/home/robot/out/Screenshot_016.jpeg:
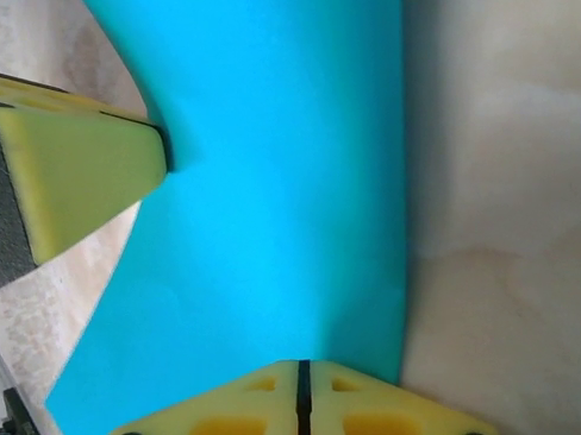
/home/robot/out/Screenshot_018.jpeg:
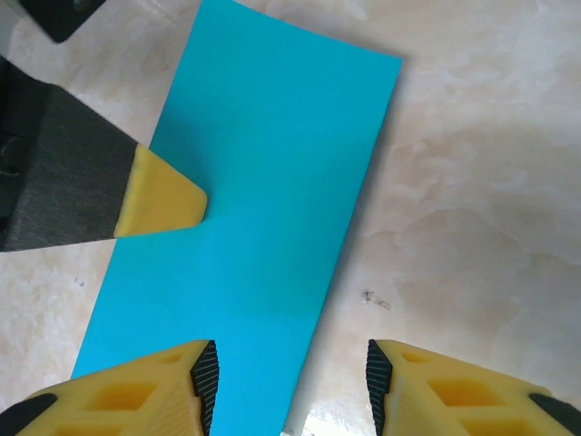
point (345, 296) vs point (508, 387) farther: Point (345, 296).
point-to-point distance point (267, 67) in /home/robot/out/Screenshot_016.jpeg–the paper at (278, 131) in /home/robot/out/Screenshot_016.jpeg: 11 millimeters.
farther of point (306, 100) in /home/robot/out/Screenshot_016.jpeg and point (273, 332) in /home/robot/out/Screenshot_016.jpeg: Point (273, 332) in /home/robot/out/Screenshot_016.jpeg.
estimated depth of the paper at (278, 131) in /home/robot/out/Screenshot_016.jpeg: 84 millimeters.
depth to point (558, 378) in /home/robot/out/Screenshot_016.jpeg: 60 millimeters.
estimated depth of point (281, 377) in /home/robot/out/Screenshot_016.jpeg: 82 millimeters.
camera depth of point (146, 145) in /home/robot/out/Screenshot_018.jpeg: 262 millimeters.
